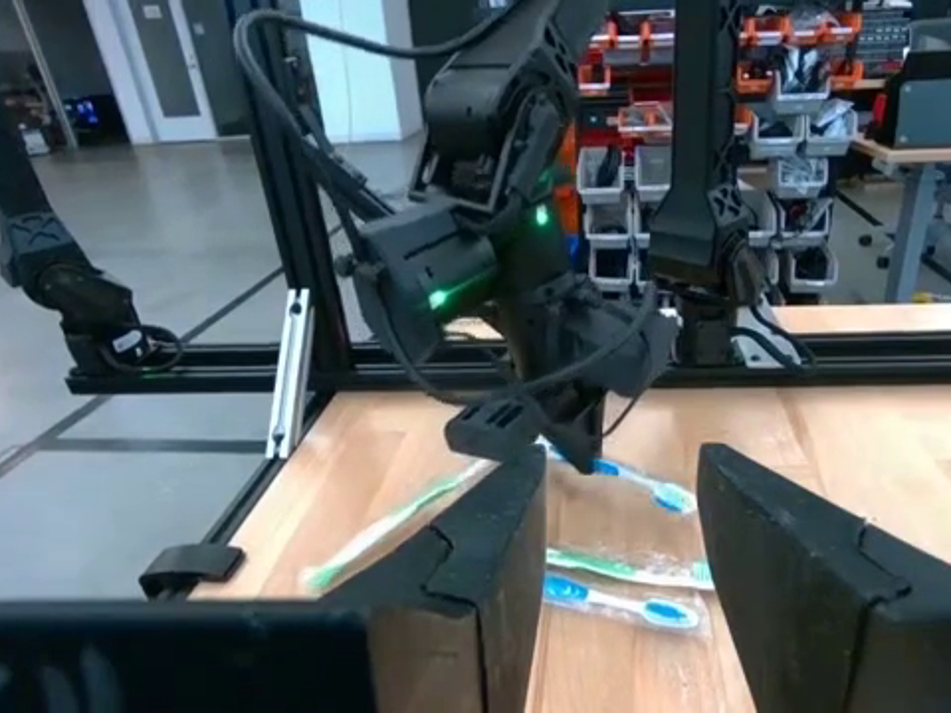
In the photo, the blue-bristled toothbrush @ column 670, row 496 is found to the right of the gripper.
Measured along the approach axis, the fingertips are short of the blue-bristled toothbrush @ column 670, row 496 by 300 mm.
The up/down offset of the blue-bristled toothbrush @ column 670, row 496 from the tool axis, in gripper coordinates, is 198 mm down.
